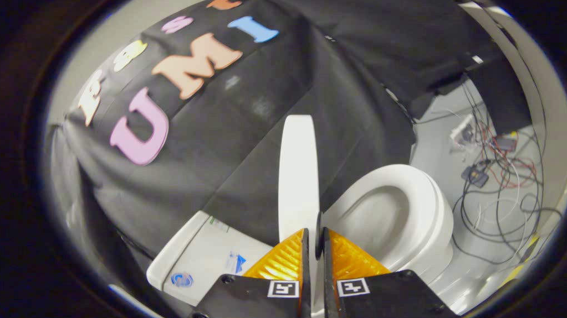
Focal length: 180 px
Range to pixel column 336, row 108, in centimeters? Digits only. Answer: 82.8
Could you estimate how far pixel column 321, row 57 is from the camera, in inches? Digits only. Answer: 32.3
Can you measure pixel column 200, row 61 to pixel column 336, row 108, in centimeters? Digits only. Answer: 70.7
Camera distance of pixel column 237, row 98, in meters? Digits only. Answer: 0.713
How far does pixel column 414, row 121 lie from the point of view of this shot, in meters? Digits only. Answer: 0.918
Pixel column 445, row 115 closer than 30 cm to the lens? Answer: no
